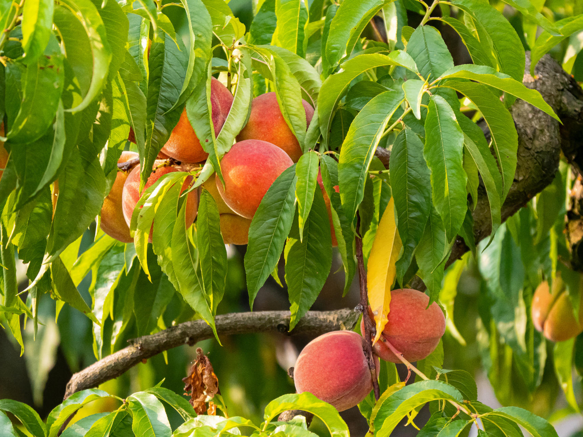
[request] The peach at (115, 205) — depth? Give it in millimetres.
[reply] About 760 millimetres.
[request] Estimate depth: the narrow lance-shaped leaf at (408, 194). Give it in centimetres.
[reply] Estimated at 66.0 centimetres.
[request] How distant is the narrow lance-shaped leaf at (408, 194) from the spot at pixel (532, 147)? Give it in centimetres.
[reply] The distance is about 37.4 centimetres.
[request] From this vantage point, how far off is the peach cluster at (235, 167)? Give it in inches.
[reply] It's about 26.4 inches away.
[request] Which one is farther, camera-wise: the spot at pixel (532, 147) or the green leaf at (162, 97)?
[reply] My answer is the spot at pixel (532, 147).
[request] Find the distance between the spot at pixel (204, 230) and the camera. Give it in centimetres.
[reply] About 67.1 centimetres.
